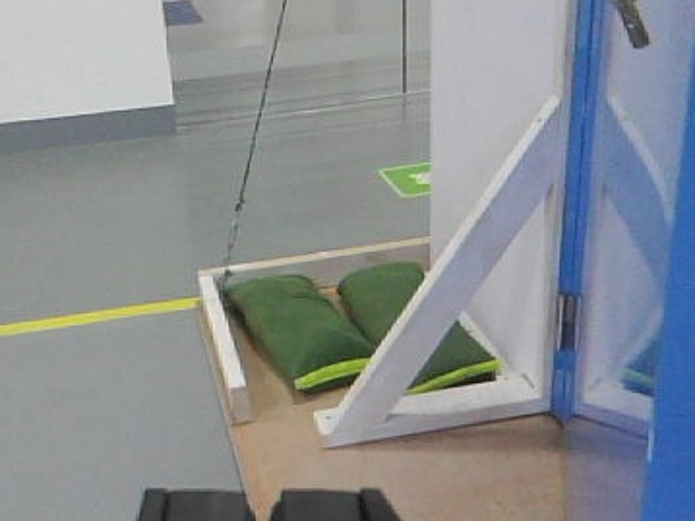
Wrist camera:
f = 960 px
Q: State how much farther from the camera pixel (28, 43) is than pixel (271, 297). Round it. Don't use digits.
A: one hundred thirty-seven centimetres
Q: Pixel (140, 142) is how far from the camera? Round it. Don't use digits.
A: three hundred fifty-one centimetres
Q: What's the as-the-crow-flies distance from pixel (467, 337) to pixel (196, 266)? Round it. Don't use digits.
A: eighty-six centimetres
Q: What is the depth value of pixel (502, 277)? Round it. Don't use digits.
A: one hundred eighty-one centimetres
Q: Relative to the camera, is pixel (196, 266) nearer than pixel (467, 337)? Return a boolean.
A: false
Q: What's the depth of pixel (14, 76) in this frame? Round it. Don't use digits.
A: three hundred forty-three centimetres
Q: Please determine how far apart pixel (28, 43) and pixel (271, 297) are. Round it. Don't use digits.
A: one hundred eighty-nine centimetres
